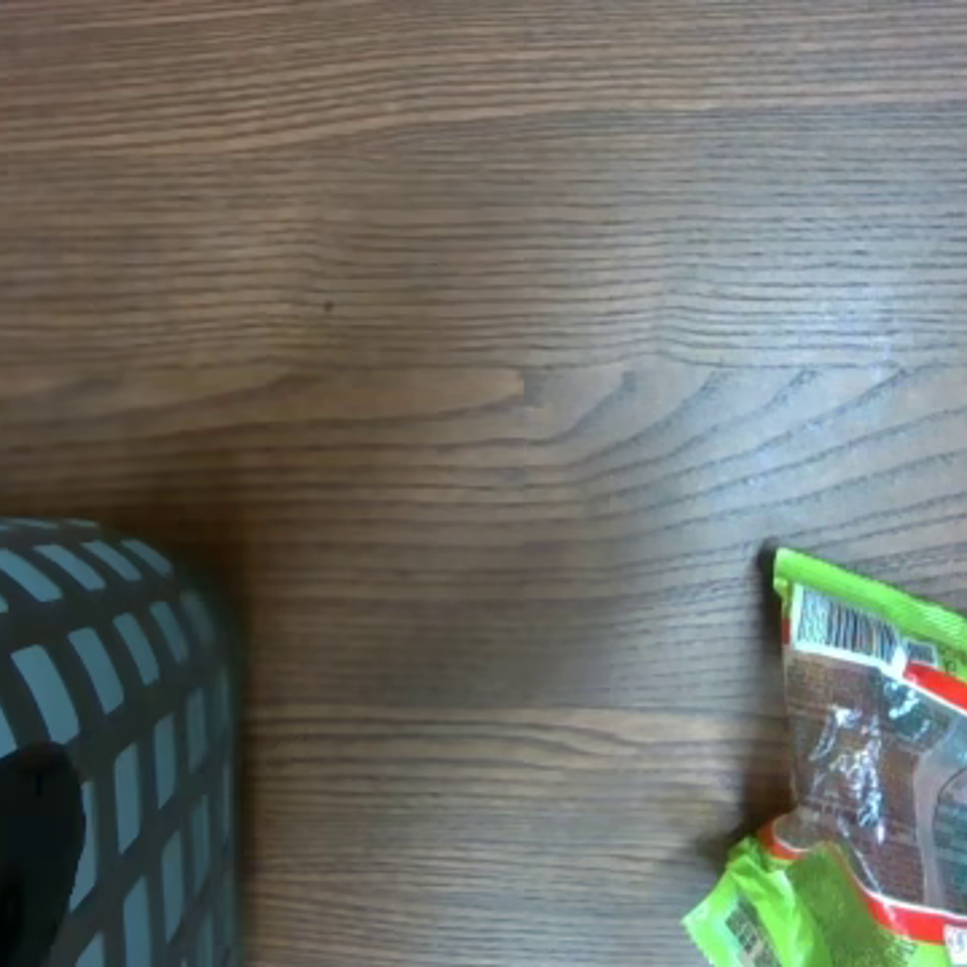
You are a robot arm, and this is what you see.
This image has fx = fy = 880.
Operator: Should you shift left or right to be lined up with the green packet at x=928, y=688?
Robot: right
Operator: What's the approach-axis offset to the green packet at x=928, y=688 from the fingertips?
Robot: around 5.8 inches
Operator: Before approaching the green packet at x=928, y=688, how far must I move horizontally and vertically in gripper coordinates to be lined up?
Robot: right 5.0 inches / down 4.1 inches
